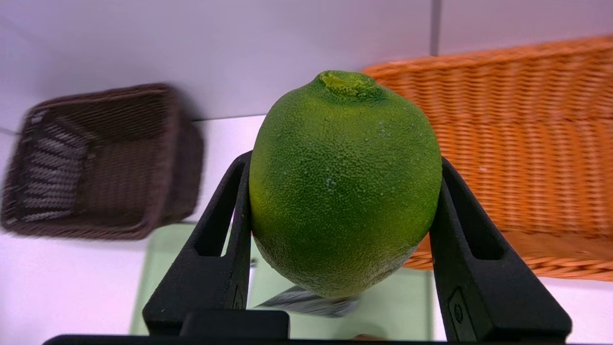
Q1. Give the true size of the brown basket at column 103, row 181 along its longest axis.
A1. around 289 mm

